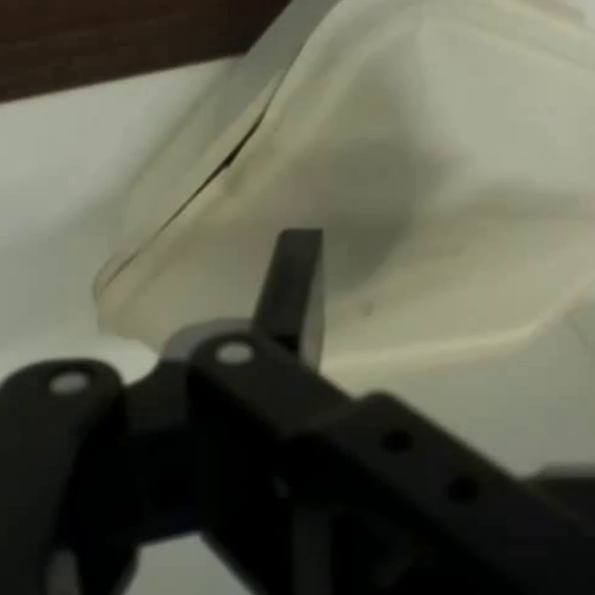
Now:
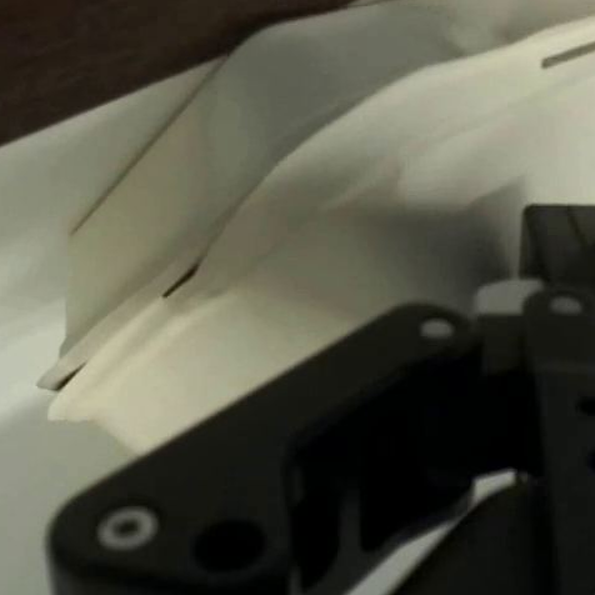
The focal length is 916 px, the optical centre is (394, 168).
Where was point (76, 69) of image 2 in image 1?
[145, 48]
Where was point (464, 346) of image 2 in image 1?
on the gripper
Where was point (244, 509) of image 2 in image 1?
on the gripper
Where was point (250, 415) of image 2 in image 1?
on the gripper
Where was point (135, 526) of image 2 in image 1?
on the gripper
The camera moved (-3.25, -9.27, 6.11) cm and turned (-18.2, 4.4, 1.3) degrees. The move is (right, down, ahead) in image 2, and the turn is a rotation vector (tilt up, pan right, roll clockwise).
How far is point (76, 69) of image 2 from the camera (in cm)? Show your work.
In image 1: (145, 48)
Lens distortion: small
Corrected for the turn = (145, 48) rotated by (18.2, -4.4, -1.3) degrees = (31, -272)
Parallax in y = -272 - 69 = -341 px
Pixels from centre = -272 - 168 = -440 px
Depth = (focal length * move down - pixels from centre * move ahead) / parallax = (916 * (-9.27) - (-440) * 6.11) / (-341) = (-8491.32 - (-2688.4)) / (-341) = -5802.92 / (-341) = 17.0 cm
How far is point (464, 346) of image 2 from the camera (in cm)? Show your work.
In image 1: it moves with the camera, so can't triangulate
Depth by eye ~ 11.8 cm
